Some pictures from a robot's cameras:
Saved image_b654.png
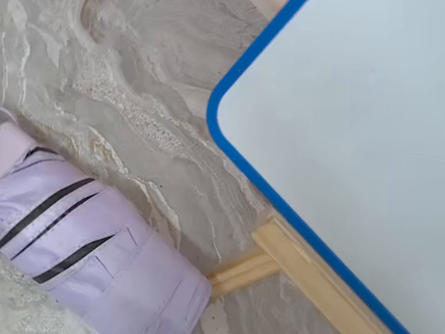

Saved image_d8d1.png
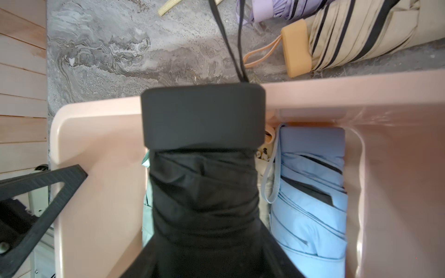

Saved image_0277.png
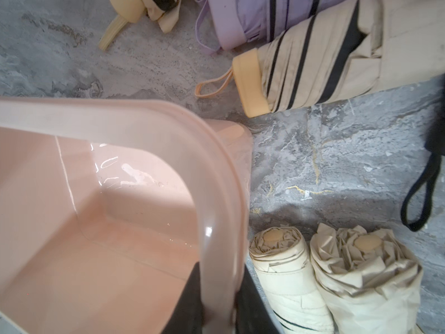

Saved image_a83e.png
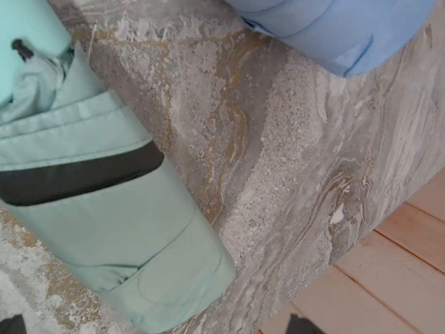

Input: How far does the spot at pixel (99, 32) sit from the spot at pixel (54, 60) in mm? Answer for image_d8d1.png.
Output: about 167 mm
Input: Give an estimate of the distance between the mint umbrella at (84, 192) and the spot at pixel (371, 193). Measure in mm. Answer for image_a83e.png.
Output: about 298 mm
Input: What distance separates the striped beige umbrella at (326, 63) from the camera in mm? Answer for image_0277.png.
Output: about 134 mm
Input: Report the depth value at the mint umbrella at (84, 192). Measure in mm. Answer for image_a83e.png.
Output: about 94 mm
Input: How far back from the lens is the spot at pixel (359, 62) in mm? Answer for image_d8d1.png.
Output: about 183 mm
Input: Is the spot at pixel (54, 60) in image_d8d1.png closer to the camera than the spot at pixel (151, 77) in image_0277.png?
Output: no
